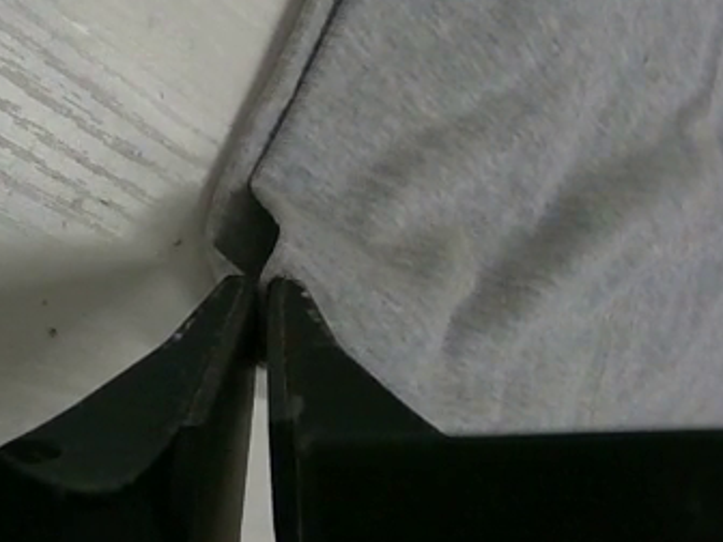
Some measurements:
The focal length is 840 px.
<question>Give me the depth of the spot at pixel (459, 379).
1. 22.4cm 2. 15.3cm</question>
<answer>1.</answer>
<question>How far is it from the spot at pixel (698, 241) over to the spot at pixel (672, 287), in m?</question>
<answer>0.021m</answer>
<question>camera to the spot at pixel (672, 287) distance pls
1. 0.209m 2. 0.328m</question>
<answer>2.</answer>
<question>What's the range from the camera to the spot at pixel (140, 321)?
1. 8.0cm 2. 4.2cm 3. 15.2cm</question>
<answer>3.</answer>
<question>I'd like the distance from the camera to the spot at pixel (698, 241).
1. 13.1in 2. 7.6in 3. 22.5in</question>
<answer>1.</answer>
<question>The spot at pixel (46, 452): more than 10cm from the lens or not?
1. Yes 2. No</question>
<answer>2.</answer>
